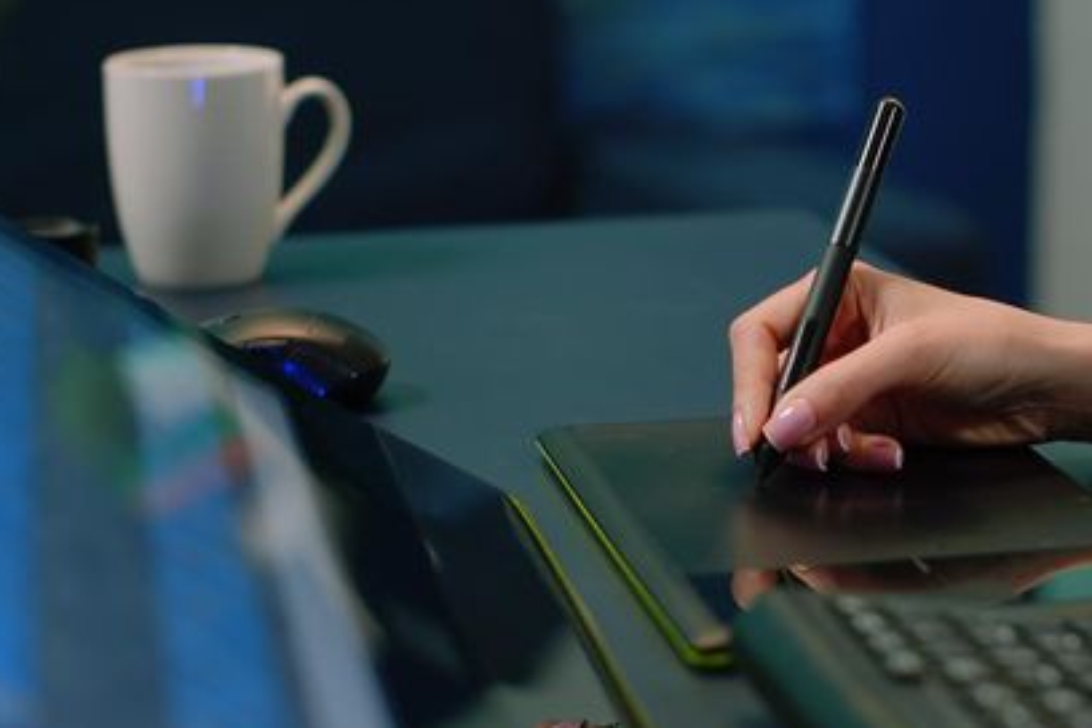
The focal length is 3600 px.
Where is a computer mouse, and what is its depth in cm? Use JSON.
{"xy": [309, 351], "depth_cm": 137.0}
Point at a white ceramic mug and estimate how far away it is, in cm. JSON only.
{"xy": [207, 159], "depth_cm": 163.5}
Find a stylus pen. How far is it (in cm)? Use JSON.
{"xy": [836, 263], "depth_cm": 129.3}
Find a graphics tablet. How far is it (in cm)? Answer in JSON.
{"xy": [855, 531], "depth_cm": 117.1}
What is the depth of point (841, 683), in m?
0.97
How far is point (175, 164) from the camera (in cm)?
163.5
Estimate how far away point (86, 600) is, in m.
0.90
